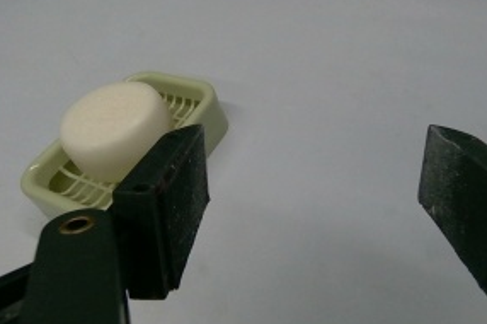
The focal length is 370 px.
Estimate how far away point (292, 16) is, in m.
0.374
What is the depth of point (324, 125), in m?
0.264
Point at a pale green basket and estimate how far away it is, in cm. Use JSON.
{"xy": [84, 191], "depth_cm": 23.1}
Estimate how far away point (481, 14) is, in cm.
33.1
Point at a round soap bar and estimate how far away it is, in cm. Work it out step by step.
Location: (114, 123)
Edges: (75, 164), (152, 87)
Apparent size = √((152 - 75)² + (164 - 87)²) = 109 px
Real size ≈ 6.4 cm
Distance = focal length · real size / apparent size = 370 · 6.4 / 109 = 21.7 cm
